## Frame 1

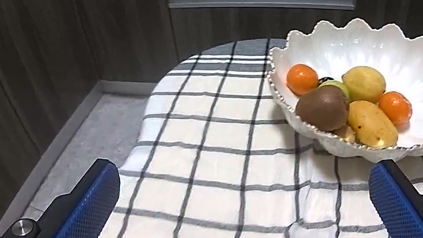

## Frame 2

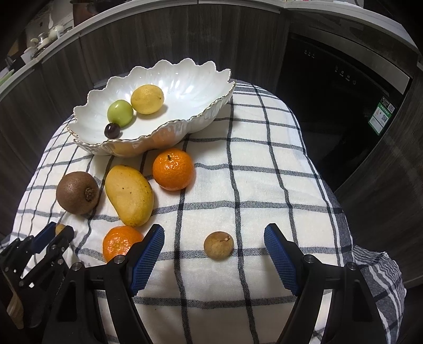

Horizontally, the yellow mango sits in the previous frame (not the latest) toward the right.
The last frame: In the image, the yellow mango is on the left.
